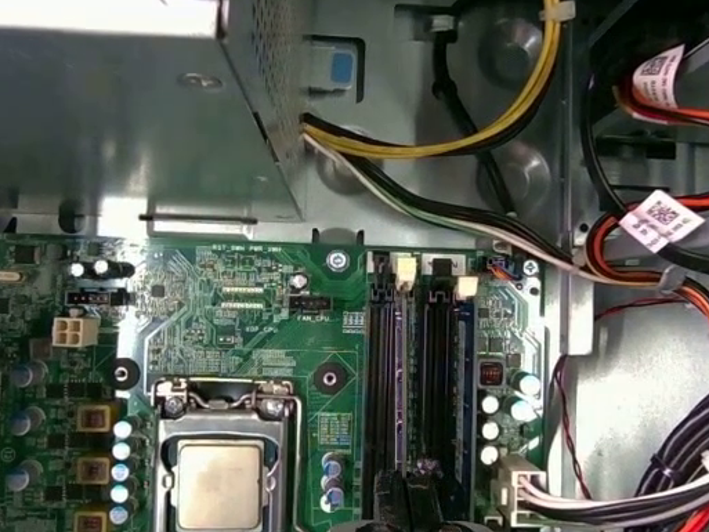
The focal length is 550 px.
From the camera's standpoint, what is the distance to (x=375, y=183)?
198 mm

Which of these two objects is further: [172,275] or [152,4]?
[172,275]

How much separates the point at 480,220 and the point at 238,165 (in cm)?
10.7

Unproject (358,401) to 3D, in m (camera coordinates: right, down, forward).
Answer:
(0.002, 0.050, 0.202)

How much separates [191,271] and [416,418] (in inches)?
3.86

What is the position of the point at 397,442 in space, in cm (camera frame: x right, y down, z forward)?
(1.6, 6.4, 19.6)

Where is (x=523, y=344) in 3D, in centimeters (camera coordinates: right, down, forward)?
(6.4, 3.0, 20.4)

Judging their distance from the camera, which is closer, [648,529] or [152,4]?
[152,4]

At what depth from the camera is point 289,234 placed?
21.2cm

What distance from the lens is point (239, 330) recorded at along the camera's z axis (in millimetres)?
202

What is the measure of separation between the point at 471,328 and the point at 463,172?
2.62 inches

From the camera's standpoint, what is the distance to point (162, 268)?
203 millimetres

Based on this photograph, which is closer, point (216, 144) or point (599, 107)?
point (216, 144)

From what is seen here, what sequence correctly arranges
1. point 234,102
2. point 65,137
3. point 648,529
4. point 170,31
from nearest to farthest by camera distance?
point 170,31 → point 234,102 → point 65,137 → point 648,529

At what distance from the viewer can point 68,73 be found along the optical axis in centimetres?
7.6

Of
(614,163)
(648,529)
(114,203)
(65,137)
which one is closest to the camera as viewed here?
(65,137)

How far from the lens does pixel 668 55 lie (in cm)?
15.2

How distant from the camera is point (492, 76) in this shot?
0.222 metres

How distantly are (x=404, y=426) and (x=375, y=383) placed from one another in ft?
0.061

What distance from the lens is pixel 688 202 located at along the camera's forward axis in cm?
15.3

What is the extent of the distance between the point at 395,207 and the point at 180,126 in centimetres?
11.4

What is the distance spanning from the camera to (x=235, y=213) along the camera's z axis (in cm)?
19.9

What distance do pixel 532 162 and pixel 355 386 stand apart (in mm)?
113
